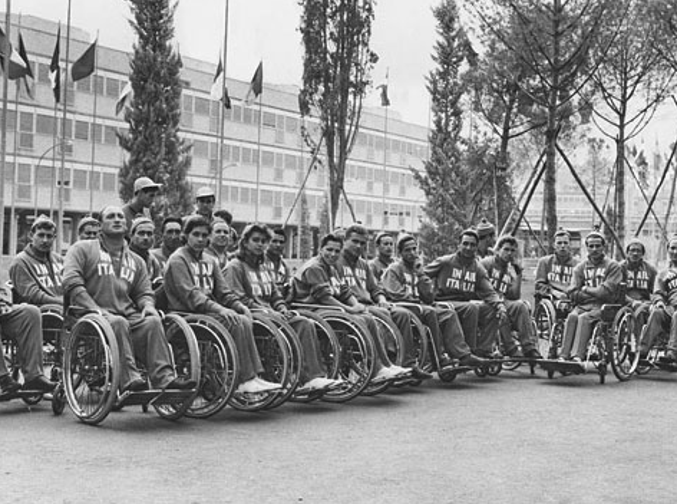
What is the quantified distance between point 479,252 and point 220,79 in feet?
64.7

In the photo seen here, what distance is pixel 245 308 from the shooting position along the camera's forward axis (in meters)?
9.28

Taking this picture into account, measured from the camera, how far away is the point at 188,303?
9131mm

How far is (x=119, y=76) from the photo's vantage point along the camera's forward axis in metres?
49.6

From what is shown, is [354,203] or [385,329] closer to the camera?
[385,329]

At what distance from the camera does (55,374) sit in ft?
30.3

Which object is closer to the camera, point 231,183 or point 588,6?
point 588,6

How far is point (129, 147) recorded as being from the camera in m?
38.4

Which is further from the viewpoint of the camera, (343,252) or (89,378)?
(343,252)

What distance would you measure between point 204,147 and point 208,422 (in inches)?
1858

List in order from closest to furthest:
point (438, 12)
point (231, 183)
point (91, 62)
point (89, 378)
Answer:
point (89, 378) < point (91, 62) < point (438, 12) < point (231, 183)

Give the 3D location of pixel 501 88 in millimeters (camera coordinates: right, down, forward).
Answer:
(3980, -3997, 29571)

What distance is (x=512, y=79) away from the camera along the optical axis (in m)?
26.3

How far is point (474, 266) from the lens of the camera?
12109 millimetres

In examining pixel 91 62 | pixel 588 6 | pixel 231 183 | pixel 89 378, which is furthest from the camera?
pixel 231 183

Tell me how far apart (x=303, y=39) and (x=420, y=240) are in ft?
51.6

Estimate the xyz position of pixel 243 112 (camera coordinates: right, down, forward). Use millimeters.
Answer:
(-4528, -6603, 57346)

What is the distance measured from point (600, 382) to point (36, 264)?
563cm

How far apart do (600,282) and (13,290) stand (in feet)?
19.8

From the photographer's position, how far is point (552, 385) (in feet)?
38.4

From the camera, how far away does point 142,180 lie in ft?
35.6

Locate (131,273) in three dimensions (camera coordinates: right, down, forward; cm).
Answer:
(-151, 16, 885)

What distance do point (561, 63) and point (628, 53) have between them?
21.5 ft
